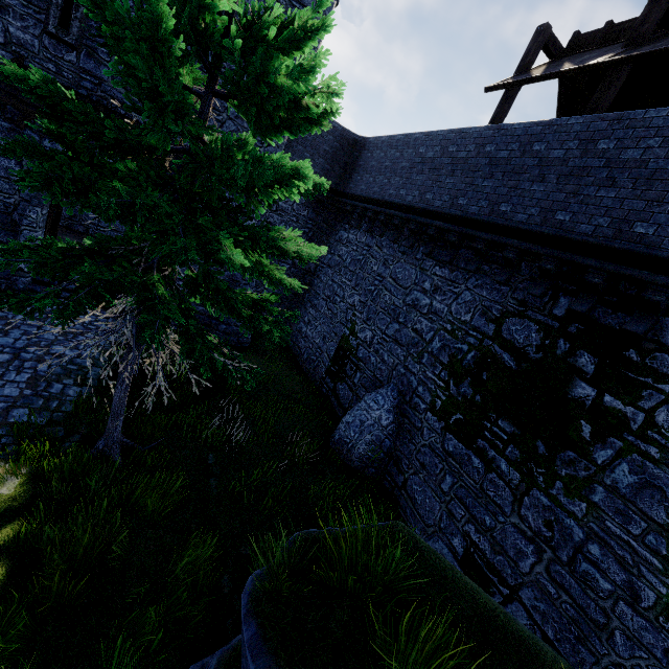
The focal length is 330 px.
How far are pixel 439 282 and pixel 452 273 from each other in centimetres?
48

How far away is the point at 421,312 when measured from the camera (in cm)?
1057

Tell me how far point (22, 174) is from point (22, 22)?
33.5 ft

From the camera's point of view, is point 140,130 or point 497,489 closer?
point 140,130

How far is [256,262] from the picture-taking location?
589cm

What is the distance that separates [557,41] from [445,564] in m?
14.1

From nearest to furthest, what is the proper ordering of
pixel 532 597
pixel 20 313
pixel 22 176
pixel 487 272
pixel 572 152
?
1. pixel 22 176
2. pixel 20 313
3. pixel 532 597
4. pixel 572 152
5. pixel 487 272

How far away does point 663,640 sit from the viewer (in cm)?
498

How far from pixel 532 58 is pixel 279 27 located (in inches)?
357

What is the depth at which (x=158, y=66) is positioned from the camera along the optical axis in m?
3.17

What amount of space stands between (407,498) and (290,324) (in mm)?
11338

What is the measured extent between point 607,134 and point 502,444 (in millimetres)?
6812

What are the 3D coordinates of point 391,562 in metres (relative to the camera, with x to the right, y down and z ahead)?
(0.77, 3.10, 4.55)

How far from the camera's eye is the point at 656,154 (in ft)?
19.7

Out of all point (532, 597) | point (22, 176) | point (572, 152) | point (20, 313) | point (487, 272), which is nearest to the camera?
point (22, 176)

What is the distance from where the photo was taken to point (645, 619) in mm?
5180

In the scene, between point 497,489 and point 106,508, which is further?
point 497,489

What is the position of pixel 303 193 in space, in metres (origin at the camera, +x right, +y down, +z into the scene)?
(-0.52, -2.36, 5.61)

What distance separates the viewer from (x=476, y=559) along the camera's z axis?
24.5 ft

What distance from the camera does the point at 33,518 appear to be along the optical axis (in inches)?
200

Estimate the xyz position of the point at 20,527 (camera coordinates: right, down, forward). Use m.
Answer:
(-4.61, 2.83, 4.91)

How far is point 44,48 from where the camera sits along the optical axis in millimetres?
9062

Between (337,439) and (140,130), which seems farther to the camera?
(337,439)
